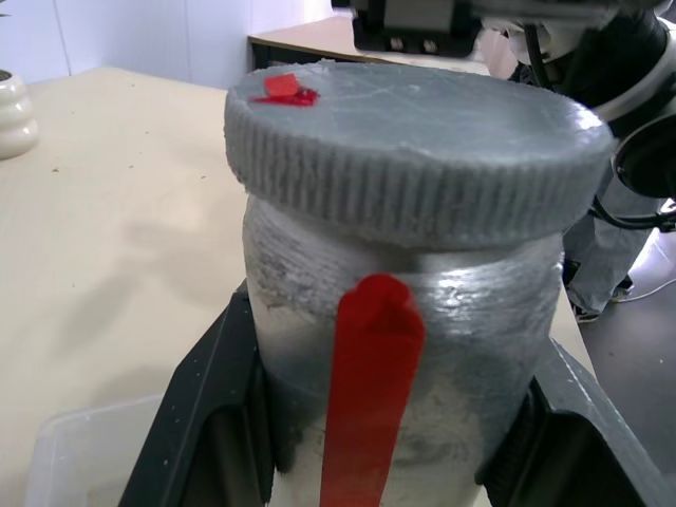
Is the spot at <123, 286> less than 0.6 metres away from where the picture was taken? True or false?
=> true
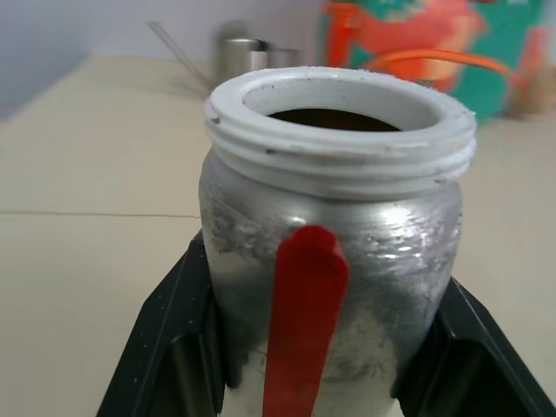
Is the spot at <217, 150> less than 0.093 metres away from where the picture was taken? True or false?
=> true
